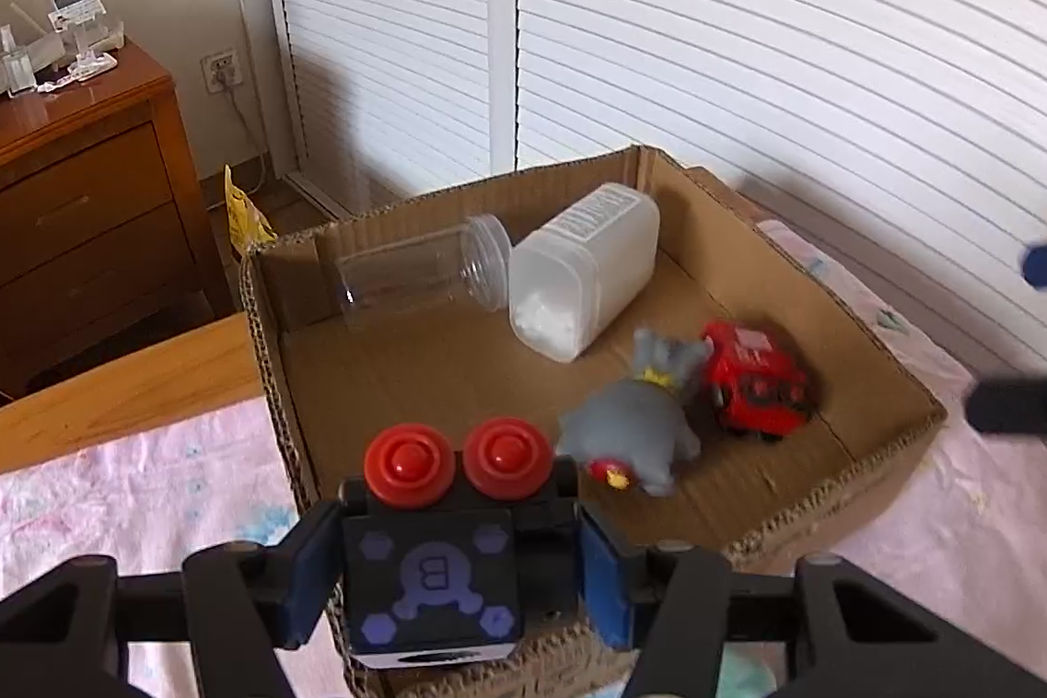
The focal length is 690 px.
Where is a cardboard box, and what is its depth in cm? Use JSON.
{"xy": [755, 500], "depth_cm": 28.7}
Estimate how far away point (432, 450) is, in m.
0.14
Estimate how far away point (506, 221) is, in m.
0.39
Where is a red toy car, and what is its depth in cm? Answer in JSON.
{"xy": [755, 384], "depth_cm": 29.3}
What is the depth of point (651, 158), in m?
0.40
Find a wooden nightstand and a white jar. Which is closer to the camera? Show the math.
Wooden nightstand: at (70, 222), depth ~ 93.3 cm
White jar: at (576, 272), depth ~ 31.7 cm
Depths: 31.7 < 93.3
Answer: white jar
